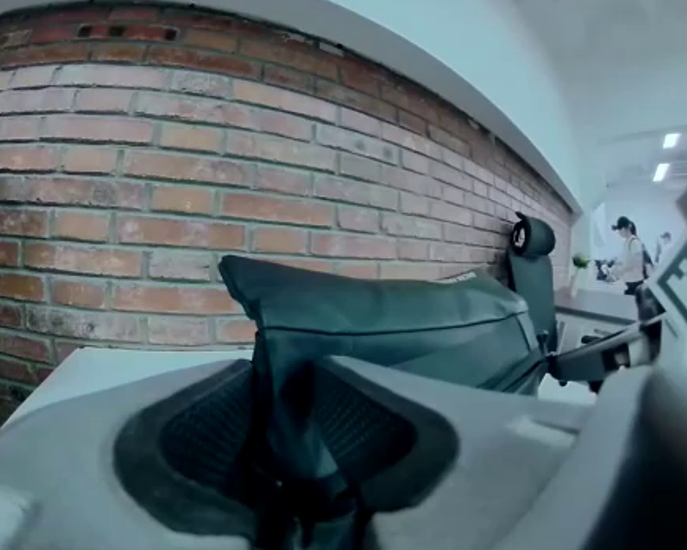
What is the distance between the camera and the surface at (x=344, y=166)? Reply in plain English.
The z-distance from the camera to the surface at (x=344, y=166) is 48.9 cm.
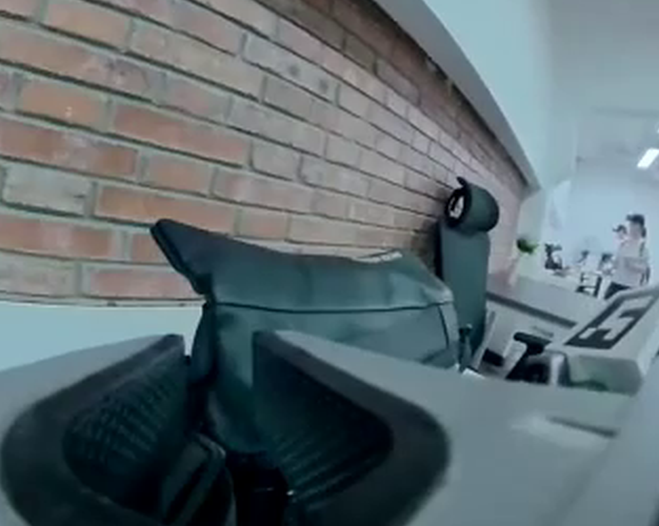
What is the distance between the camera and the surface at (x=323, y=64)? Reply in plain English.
The z-distance from the camera to the surface at (x=323, y=64) is 55.4 cm.
